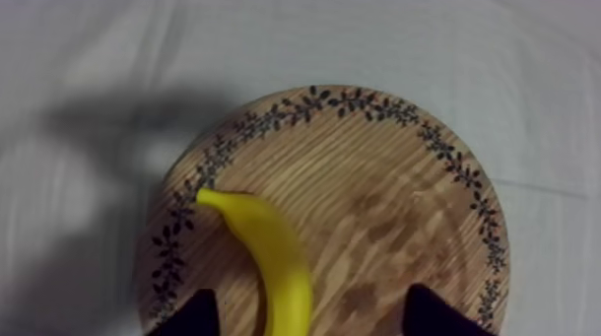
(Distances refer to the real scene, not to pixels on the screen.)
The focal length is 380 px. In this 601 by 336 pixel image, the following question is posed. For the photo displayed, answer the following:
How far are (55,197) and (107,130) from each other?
0.07 m

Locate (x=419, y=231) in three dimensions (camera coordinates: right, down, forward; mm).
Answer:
(102, 54, 313)

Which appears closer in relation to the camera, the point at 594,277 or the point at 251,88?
the point at 251,88

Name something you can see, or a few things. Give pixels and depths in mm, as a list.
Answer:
- board (396,205): 313 mm
- banana (273,260): 270 mm

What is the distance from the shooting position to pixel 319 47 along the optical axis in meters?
0.33

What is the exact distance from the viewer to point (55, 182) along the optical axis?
0.915 feet

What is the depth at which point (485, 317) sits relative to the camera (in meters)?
0.30

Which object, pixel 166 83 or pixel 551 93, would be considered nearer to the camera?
pixel 166 83

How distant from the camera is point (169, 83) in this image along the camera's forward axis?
0.30 metres

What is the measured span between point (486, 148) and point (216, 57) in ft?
0.88

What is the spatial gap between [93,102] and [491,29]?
0.42 meters

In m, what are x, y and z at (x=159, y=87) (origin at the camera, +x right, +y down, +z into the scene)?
(-0.119, -0.069, 0.302)

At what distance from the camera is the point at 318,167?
304 millimetres

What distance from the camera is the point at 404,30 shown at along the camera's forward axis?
1.150 ft

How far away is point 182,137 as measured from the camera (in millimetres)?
296

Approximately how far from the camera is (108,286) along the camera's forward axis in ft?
0.88

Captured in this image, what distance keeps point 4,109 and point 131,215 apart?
0.17m
